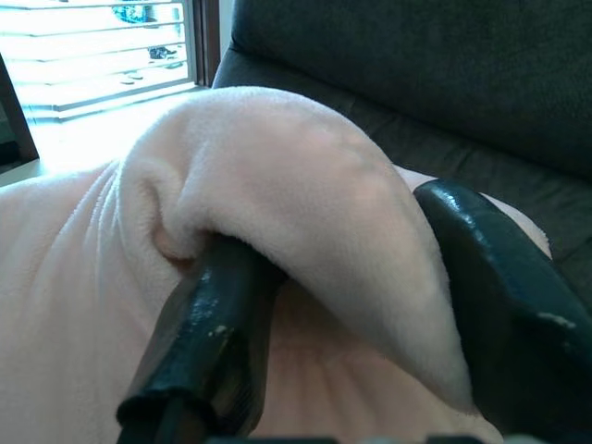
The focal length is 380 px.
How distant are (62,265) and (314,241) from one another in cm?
8.5

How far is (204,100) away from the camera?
3.10 inches

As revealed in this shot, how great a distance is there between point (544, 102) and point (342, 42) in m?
0.227

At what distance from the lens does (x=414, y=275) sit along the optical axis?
0.060m

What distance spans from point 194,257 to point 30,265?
0.072 m

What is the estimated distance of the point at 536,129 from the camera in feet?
1.205

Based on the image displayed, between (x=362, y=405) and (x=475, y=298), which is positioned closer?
(x=475, y=298)

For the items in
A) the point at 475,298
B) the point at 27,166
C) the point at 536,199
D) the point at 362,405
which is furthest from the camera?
the point at 27,166

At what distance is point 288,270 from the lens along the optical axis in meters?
0.065

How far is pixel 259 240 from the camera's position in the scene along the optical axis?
0.064 meters

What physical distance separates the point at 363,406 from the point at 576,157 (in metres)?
0.384

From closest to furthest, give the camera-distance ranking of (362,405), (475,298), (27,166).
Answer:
(475,298) < (362,405) < (27,166)

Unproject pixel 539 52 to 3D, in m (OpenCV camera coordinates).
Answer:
(0.225, -0.149, 0.340)

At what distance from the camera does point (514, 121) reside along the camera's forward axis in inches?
14.75

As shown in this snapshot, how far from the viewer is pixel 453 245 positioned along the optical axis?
2.63 inches

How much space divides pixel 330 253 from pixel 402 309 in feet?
0.047

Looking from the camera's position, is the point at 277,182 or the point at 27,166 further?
the point at 27,166

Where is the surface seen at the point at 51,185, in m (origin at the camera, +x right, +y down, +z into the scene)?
(-0.086, -0.011, 0.132)

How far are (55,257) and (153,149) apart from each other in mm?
58

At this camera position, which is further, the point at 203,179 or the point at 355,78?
the point at 355,78

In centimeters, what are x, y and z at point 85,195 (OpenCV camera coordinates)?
(-6.8, -0.6, 12.1)

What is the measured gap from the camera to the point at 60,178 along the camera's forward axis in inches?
5.28

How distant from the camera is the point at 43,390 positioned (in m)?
0.099
